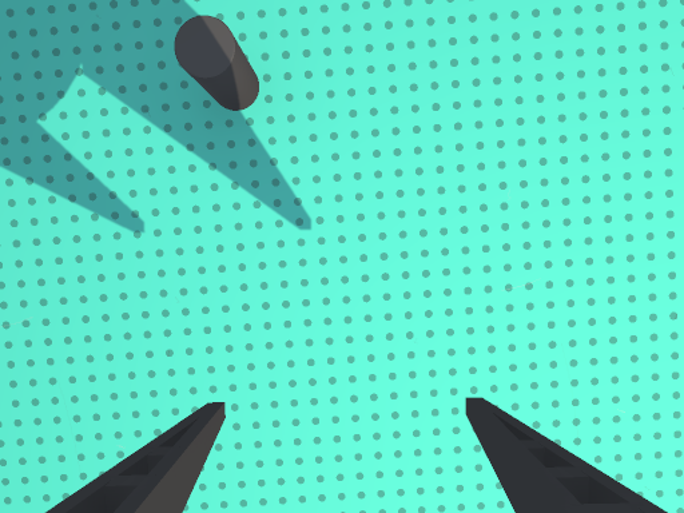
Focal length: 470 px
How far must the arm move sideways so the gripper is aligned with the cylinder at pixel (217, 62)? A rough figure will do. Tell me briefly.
Around 0.04 m left.
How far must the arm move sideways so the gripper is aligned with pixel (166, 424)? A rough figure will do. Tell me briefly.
Around 0.08 m left.
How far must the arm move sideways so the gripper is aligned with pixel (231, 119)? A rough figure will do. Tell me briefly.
Around 0.05 m left.
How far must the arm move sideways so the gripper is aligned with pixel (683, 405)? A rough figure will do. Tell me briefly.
Around 0.15 m right.
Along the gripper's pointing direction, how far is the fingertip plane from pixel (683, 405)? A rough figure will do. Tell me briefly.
0.08 m or so.
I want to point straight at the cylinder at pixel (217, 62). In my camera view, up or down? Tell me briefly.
Nudge it up.
